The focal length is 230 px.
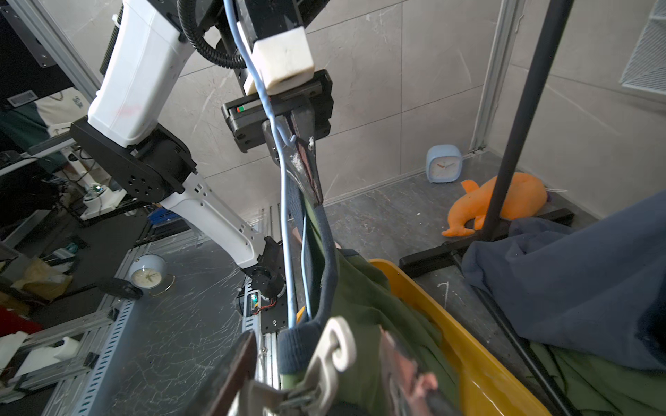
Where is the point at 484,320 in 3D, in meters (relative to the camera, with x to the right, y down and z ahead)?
(0.308, 0.196, 0.438)

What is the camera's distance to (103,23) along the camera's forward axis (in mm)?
463

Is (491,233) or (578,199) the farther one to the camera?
(578,199)

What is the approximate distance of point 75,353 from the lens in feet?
1.927

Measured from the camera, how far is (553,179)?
62.2 centimetres

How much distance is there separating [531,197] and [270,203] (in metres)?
0.712

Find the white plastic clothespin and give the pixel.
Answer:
(334, 346)

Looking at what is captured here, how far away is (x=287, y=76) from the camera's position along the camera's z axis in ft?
0.427

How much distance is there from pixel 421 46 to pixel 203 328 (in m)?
0.864

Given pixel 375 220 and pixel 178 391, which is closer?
pixel 178 391

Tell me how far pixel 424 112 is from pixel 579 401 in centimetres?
66.6

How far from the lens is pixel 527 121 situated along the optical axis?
0.344m

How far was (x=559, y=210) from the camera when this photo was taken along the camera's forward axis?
1.686 feet

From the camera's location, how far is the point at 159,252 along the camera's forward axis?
79.2 centimetres

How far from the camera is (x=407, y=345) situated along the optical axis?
0.346 metres

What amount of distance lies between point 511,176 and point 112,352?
3.081ft

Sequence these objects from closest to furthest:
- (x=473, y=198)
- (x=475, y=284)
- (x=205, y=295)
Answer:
1. (x=475, y=284)
2. (x=473, y=198)
3. (x=205, y=295)

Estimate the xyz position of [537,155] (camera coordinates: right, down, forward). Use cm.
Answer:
(60.0, -13.6, 64.3)
